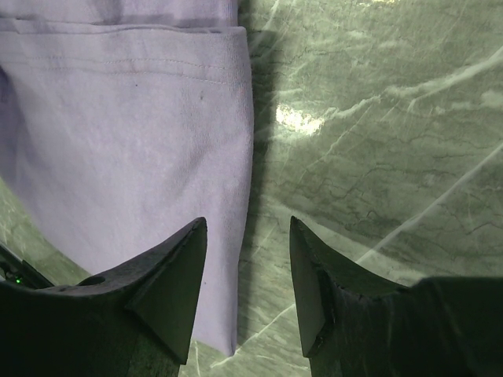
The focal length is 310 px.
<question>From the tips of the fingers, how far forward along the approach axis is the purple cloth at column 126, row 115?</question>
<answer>6.4 centimeters.</answer>
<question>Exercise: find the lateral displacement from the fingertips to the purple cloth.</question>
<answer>7.1 centimeters left.</answer>
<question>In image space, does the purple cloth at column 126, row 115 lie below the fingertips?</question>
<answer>No.</answer>
